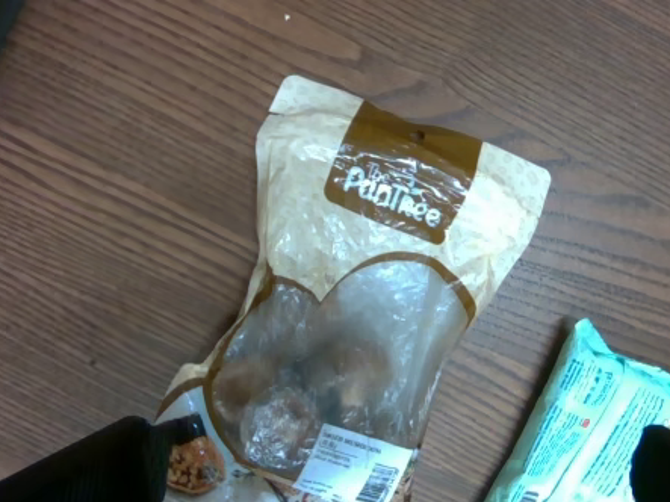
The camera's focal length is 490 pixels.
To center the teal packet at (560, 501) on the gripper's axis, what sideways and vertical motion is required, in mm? 89mm right and 154mm down
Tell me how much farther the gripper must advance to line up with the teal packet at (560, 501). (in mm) ~111mm
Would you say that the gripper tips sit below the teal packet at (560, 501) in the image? no
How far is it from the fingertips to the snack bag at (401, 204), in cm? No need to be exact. ~17cm
